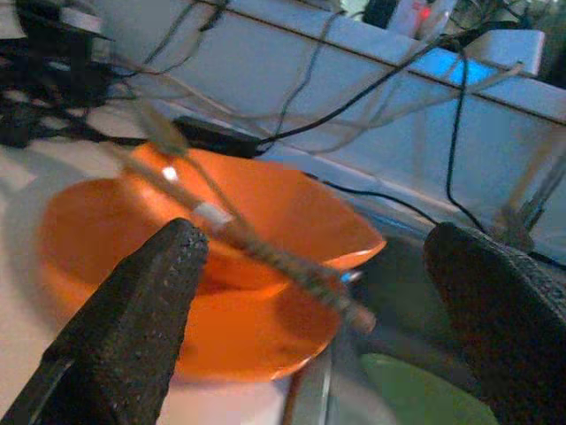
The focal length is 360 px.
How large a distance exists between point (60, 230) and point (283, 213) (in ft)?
0.591

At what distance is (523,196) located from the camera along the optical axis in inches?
20.17

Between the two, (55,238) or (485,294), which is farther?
(55,238)

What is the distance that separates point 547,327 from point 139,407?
7.2 cm

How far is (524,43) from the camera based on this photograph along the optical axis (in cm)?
43.8

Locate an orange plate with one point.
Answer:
(221, 350)

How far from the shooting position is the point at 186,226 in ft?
0.295

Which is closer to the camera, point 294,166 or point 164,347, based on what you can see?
point 164,347

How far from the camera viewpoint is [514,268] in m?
0.072

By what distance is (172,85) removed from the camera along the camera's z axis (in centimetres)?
56.8

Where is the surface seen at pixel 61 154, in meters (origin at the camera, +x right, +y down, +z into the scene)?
(-0.241, -0.065, 0.377)

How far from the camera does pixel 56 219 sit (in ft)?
0.799

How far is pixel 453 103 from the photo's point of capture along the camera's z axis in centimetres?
48.6

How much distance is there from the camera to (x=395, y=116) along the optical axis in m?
0.507

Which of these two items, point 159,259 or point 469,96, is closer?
point 159,259

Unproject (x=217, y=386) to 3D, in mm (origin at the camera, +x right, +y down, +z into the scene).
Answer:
(-38, 91, 190)

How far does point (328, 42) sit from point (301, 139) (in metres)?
0.143

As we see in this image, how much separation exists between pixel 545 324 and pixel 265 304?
0.683 ft
